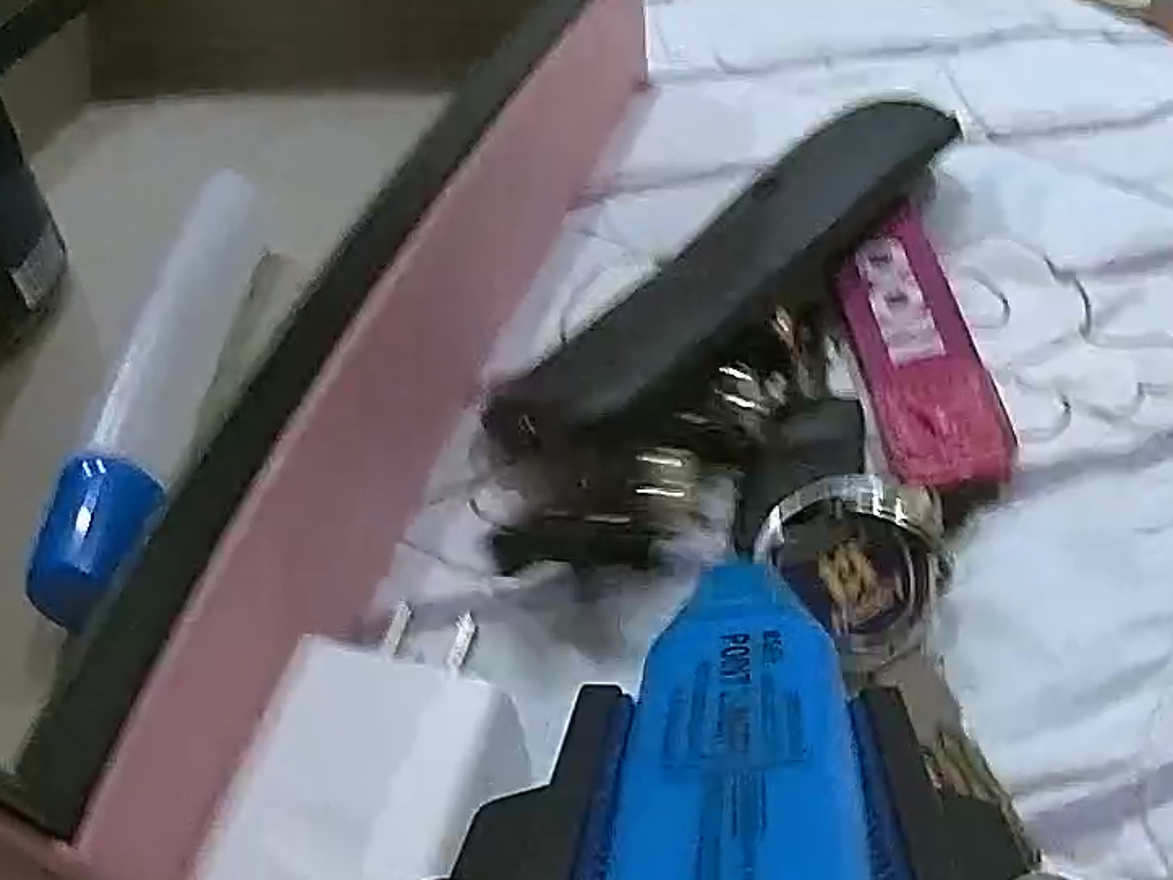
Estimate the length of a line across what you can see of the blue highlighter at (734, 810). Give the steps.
Actual size ≈ 2.5 cm
Edge pixels: (610, 816), (866, 805)
Size in pixels = √((866 − 610)² + (816 − 805)²) = 256 px
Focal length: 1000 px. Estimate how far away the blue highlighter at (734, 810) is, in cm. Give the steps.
Depth = focal length × actual size / size in pixels = 1000 × 2.5 / 256 = 9.8 cm
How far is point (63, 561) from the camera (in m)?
0.155
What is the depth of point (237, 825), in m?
0.128
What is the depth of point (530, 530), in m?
0.183
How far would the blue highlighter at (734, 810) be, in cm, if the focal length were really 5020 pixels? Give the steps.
Depth = focal length × actual size / size in pixels = 5020 × 2.5 / 256 = 49.0 cm
